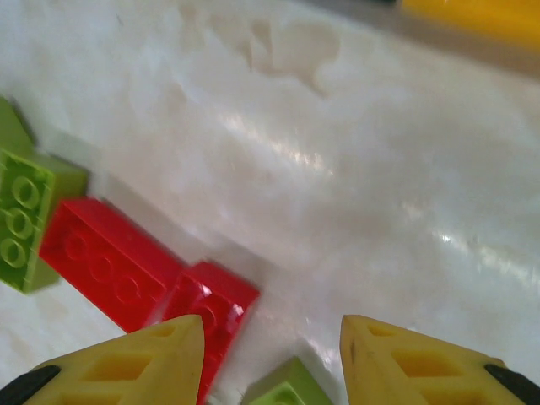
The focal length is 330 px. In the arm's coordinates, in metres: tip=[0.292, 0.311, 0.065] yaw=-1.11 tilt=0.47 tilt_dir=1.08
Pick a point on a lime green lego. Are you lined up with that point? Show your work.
Lime green lego: at (289, 386)
Where the gripper would land: (306, 278)
Error right in the picture ≈ -0.003 m
Error up in the picture ≈ -0.040 m
Picture right, in the arm's axes = (cos(yaw), sin(yaw)) = (cos(-1.11), sin(-1.11)) = (0.445, -0.896)
Picture up, in the arm's axes = (-sin(yaw), cos(yaw)) = (0.896, 0.445)
Move = error right * picture right + error up * picture up = -0.003 * (0.445, -0.896) + (-0.040) * (0.896, 0.445) = (-0.037, -0.015) m
Target = tip + move = (0.292, 0.311) + (-0.037, -0.015) = (0.255, 0.296) m
Distance to move = sqrt((-0.037)^2 + (-0.015)^2) = 0.040 m
Lined up (within 0.02 m)? 0.040 >= 0.02, so no
